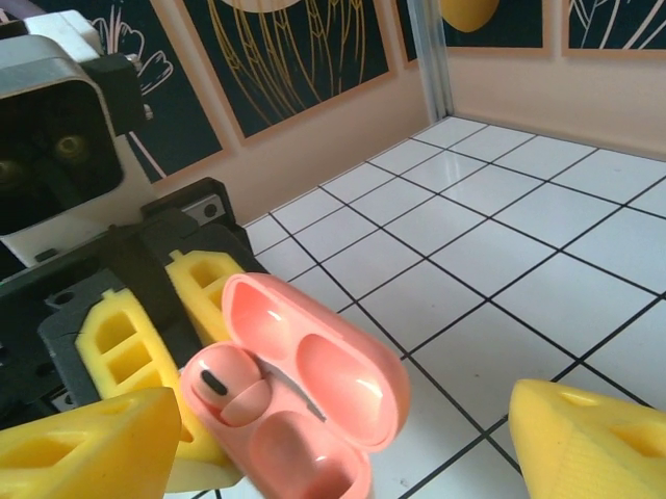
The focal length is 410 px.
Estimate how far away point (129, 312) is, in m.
0.121
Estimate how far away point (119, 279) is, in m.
0.143
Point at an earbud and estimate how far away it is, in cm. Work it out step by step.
Position in the image: (224, 387)
Opposite edges: (202, 353), (260, 415)
Size in pixels = sqrt((260 - 202)^2 + (415 - 353)^2) = 85 px
True size ≈ 2.2 cm
Depth = focal length * true size / size in pixels = 410 * 2.2 / 85 = 10.6 cm
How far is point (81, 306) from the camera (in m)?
0.122
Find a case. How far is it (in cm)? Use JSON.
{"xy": [286, 452], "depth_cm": 9.6}
